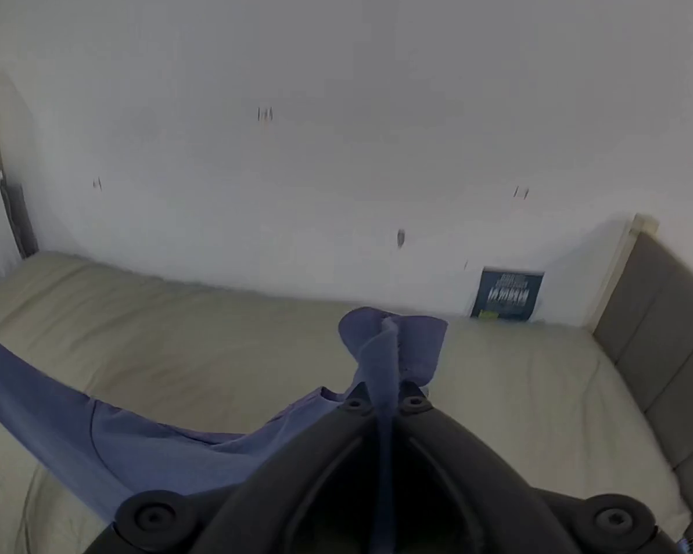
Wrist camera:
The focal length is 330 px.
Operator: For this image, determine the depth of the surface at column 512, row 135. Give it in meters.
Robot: Roughly 0.608 m from the viewpoint.
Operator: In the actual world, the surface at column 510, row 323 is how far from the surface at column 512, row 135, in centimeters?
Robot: Estimated: 49.1 cm.
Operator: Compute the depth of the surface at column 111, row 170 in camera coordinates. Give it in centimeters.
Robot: 83.0 cm, roughly.
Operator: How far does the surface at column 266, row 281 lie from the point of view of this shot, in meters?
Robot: Approximately 0.928 m.
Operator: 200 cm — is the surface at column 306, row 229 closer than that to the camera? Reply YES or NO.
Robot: YES.
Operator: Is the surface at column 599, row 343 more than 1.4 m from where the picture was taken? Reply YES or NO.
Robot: NO.
